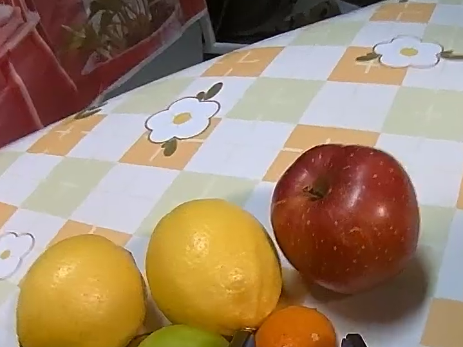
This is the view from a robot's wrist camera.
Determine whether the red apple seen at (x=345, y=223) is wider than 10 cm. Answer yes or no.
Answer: no
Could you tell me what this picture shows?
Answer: Several pieces of fruit, including a red one, two yellow ones, a green one and a small orange one, sit on a checkered cloth decorated with white flowers.
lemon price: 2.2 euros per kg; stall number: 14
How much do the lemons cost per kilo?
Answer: The lemons cost 2.2 euros per kg.
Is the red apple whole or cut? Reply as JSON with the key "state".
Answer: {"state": "whole"}
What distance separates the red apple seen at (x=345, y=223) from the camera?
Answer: 17.8 cm
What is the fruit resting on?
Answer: a checkered tablecloth with flowers
